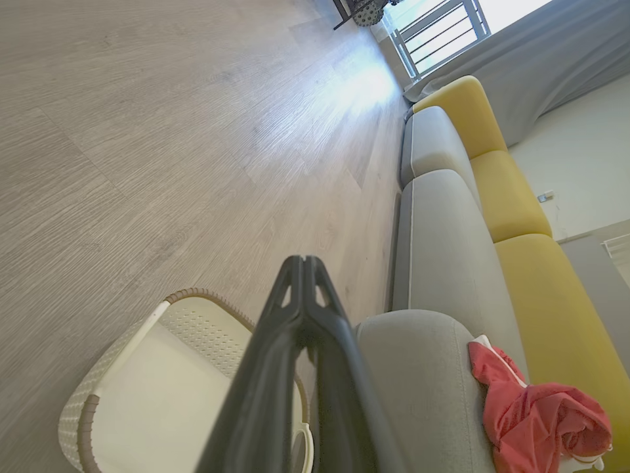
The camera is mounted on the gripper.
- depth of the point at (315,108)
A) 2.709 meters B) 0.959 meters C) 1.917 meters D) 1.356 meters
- D
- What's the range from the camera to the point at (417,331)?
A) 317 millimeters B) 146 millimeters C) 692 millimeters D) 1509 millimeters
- C
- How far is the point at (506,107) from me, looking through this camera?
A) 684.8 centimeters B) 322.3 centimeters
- B
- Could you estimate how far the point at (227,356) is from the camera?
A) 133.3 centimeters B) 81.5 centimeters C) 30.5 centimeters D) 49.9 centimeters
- D
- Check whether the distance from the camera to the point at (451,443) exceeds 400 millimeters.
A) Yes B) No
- A
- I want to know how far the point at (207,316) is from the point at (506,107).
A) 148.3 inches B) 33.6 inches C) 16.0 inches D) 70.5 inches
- A
